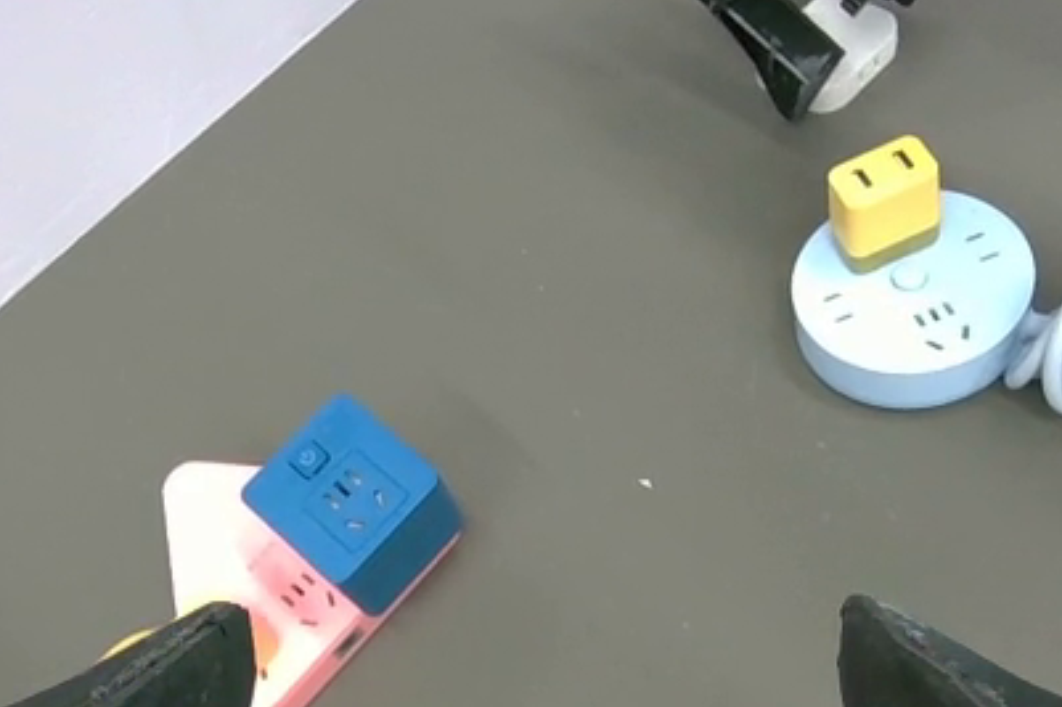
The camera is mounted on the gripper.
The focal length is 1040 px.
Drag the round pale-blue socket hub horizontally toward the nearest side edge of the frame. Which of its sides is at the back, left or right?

left

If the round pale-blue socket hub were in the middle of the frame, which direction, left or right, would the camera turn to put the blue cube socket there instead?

left

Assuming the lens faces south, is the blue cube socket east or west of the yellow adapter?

east

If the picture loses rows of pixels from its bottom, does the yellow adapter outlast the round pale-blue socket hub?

yes

